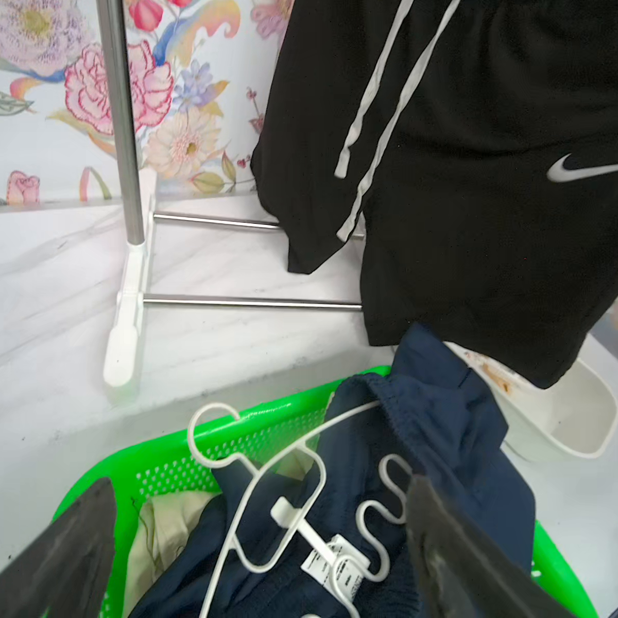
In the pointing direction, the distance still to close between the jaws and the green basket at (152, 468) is 13.0 centimetres.
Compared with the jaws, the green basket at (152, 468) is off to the left.
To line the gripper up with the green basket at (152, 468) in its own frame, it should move 8.9 centimetres left and 15.1 centimetres down.
